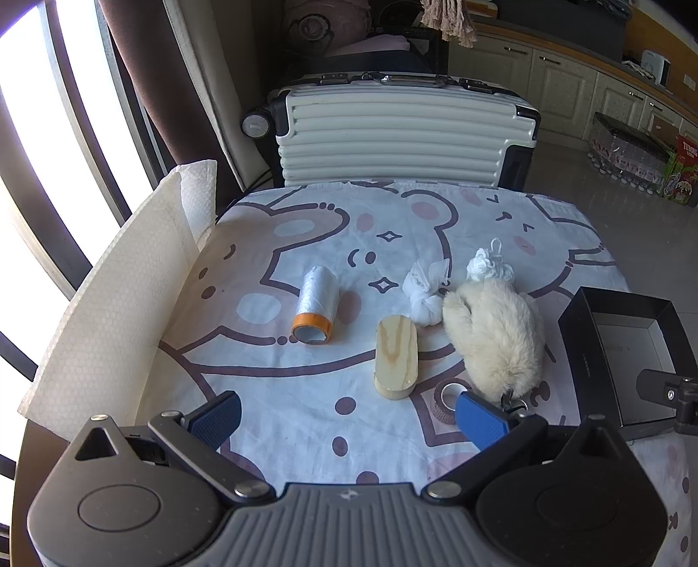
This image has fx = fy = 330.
I'd like to know which is nearer the camera: the empty black box at (585, 367) or the ribbed white suitcase at (406, 131).

The empty black box

Please report the distance between the lens and the oval wooden block at (396, 356).

About 0.332 m

What is the distance between the camera and pixel (347, 375)?

About 0.348 m

Of the bear-print cloth at (393, 227) and the cream fluffy keychain at (497, 336), is the latter farther from the camera?

No

Which object, the knotted white cloth at (425, 290) or pixel (110, 423), has more distance to the camera?

The knotted white cloth at (425, 290)

depth of pixel (153, 275) relative to pixel (308, 459), how much more

About 0.076 m

What distance is pixel (198, 108) from the camera at?

About 0.409 m

